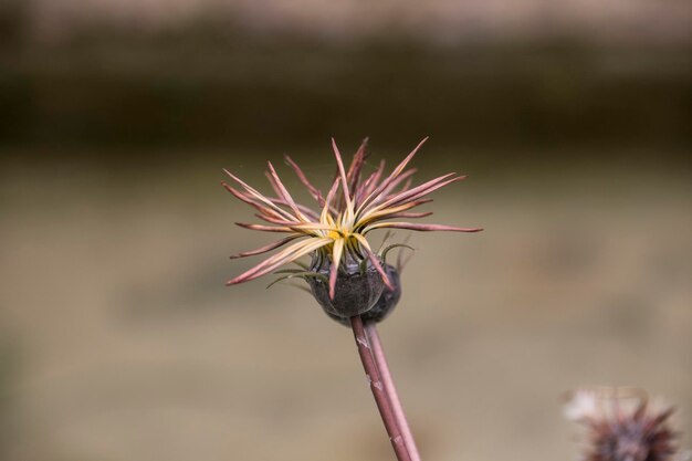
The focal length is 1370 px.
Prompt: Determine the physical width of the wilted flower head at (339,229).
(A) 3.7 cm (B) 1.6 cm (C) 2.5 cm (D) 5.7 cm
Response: (A) 3.7 cm

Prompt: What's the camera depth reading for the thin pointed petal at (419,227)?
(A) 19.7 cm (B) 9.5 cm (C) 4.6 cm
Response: (A) 19.7 cm

